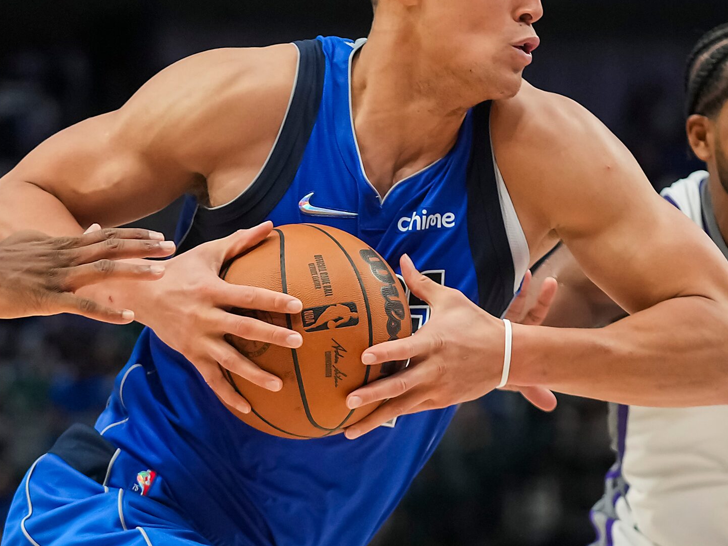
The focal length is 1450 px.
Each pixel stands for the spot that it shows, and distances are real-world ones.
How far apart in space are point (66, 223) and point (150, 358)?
1.60 feet

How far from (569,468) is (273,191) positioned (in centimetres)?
1039

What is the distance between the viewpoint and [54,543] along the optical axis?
3.09 meters

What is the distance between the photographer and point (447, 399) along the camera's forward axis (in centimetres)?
277

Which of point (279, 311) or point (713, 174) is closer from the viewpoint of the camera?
point (279, 311)

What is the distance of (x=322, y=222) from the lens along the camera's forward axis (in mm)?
3193

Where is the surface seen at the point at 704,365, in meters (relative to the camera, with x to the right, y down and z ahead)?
(0.70, 0.19, 3.01)

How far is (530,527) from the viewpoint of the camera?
12775mm

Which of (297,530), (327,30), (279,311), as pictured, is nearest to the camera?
(279,311)

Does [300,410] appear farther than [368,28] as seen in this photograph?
No

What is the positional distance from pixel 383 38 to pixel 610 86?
52.5 feet

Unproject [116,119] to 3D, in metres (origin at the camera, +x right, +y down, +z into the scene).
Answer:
(-0.56, -0.35, 3.23)

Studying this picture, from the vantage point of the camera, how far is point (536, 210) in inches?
128

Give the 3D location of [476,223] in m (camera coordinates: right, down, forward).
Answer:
(0.25, -0.11, 3.22)

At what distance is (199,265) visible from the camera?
278 cm

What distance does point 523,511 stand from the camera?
12.9m

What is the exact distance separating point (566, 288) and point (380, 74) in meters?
1.01

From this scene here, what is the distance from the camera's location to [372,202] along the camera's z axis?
3209 mm

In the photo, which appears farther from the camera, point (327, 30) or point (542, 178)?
point (327, 30)

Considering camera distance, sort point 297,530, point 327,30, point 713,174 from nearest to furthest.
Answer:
point 297,530
point 713,174
point 327,30

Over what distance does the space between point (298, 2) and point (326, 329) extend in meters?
16.1

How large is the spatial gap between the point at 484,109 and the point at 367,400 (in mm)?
920

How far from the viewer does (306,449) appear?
3.16 metres
